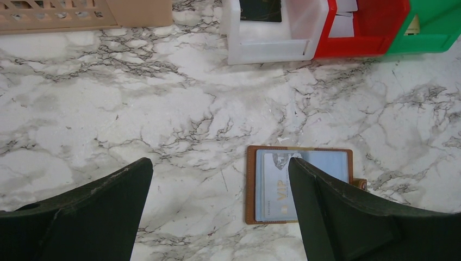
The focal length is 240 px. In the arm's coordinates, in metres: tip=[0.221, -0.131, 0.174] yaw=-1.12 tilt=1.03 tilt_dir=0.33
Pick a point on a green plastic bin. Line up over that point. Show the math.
Green plastic bin: at (439, 13)
Going straight down, the gripper lands at: (201, 165)
Offset right in the picture ≈ 0.365 m
Offset up in the picture ≈ 0.237 m
Picture right, in the arm's axes = (cos(yaw), sin(yaw)) = (cos(-1.12), sin(-1.12)) = (0.436, -0.900)
Picture up, in the arm's axes = (-sin(yaw), cos(yaw)) = (0.900, 0.436)
Move = offset right × picture right + offset up × picture up = 0.365 × (0.436, -0.900) + 0.237 × (0.900, 0.436) = (0.372, -0.225) m
New position = tip + move = (0.221, -0.131) + (0.372, -0.225) = (0.593, -0.356) m
Distance to move = √(0.372² + (-0.225)²) = 0.435 m
Lined up already (within 0.02 m)? 0.435 ≥ 0.02, so no
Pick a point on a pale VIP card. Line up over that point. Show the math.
Pale VIP card: at (279, 203)
Going straight down, the gripper lands at: (201, 165)
Offset right in the picture ≈ 0.103 m
Offset up in the picture ≈ -0.051 m
Picture right, in the arm's axes = (cos(yaw), sin(yaw)) = (cos(-1.12), sin(-1.12)) = (0.436, -0.900)
Picture up, in the arm's axes = (-sin(yaw), cos(yaw)) = (0.900, 0.436)
Move = offset right × picture right + offset up × picture up = 0.103 × (0.436, -0.900) + (-0.051) × (0.900, 0.436) = (-0.001, -0.115) m
New position = tip + move = (0.221, -0.131) + (-0.001, -0.115) = (0.220, -0.246) m
Distance to move = √((-0.001)² + (-0.115)²) = 0.115 m
Lined up already (within 0.02 m)? 0.115 ≥ 0.02, so no
